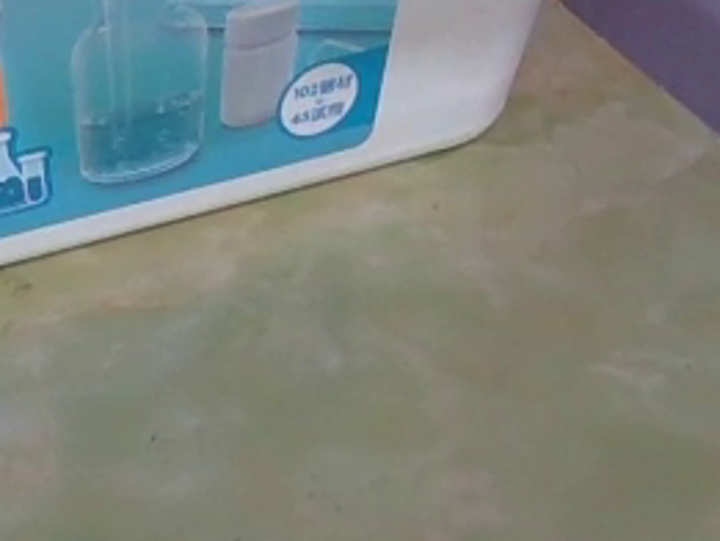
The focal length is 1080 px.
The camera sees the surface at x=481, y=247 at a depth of 0.26 meters.
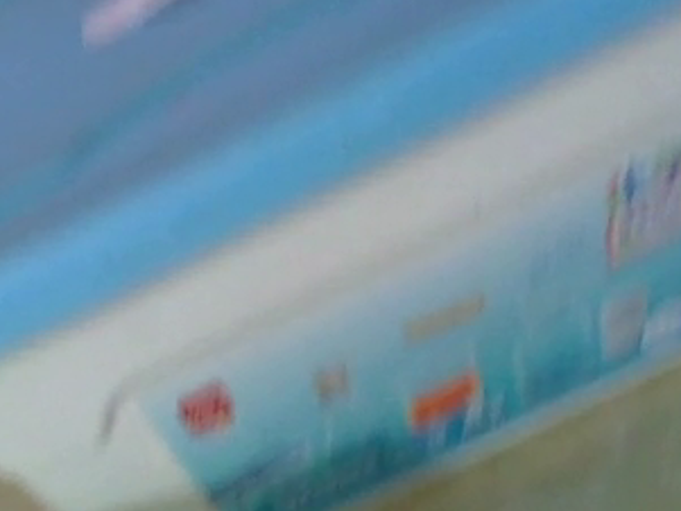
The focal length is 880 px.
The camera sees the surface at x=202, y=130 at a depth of 0.22 meters.
